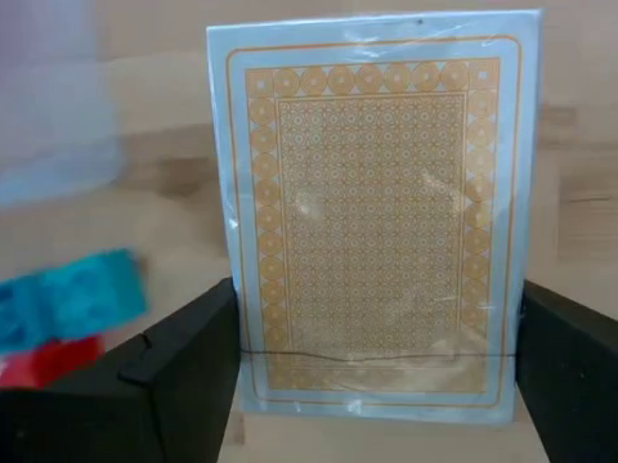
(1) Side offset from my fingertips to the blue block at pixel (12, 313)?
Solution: 161mm to the left
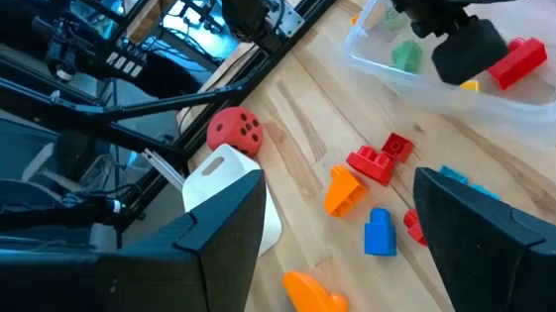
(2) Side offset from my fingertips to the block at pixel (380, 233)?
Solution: 72mm to the right
